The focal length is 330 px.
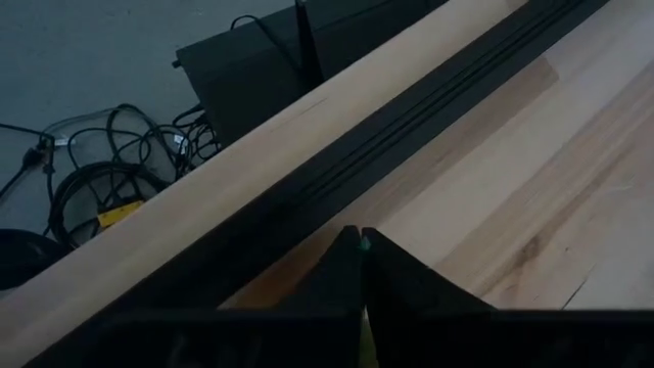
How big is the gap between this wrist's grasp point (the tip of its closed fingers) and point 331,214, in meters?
0.018

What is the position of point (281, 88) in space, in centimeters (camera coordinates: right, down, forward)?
(-6.5, -13.6, 45.3)

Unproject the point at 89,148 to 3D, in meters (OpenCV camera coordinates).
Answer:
(-0.683, -0.110, 0.932)

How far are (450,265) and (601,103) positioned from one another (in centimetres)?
11.0

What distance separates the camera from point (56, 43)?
952 mm

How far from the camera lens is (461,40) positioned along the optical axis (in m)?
0.143

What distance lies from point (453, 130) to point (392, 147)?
37 millimetres

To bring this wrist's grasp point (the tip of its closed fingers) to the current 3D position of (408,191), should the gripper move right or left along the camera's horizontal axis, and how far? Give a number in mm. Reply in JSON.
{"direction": "right", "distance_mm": 22}

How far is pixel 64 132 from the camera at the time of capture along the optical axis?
92.8 cm

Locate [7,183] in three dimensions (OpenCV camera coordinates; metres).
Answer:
(-0.873, -0.011, 0.889)

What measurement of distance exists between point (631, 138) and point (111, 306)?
225 mm

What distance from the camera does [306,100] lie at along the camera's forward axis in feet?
0.433

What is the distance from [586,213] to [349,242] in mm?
123

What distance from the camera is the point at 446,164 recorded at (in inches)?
5.42

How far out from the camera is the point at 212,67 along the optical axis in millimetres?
460

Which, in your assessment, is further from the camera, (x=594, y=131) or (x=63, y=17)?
(x=63, y=17)

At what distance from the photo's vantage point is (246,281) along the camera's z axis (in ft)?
0.362

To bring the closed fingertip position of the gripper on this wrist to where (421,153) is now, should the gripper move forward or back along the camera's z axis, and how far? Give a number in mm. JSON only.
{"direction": "forward", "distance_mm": 27}

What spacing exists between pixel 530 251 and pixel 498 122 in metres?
0.058

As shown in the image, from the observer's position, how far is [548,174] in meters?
0.146

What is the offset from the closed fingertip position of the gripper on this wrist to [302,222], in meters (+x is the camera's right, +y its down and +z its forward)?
(-0.019, -0.007, 0.001)

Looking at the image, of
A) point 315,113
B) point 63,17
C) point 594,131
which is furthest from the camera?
point 63,17

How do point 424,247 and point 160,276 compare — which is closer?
point 160,276

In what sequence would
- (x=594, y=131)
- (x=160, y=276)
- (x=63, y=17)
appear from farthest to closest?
(x=63, y=17) > (x=594, y=131) > (x=160, y=276)

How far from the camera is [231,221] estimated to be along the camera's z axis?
0.344 feet
